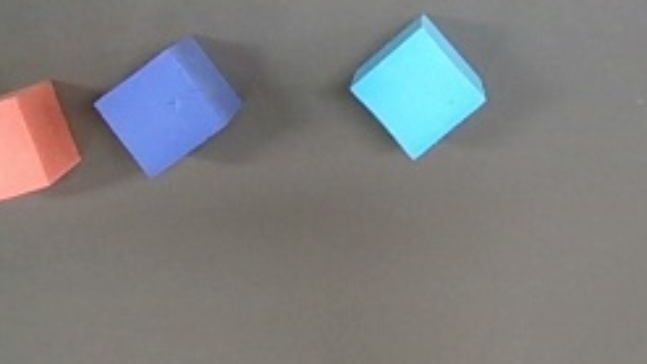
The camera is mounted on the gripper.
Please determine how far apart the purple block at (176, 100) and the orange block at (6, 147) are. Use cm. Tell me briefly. 11.3 cm
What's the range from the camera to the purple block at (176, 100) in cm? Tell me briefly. Estimated at 62.7 cm.
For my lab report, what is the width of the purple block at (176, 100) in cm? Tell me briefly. Best guess: 7.3 cm.
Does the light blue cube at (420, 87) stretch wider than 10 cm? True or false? False.
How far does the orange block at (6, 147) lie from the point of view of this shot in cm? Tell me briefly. 63.3 cm, roughly.
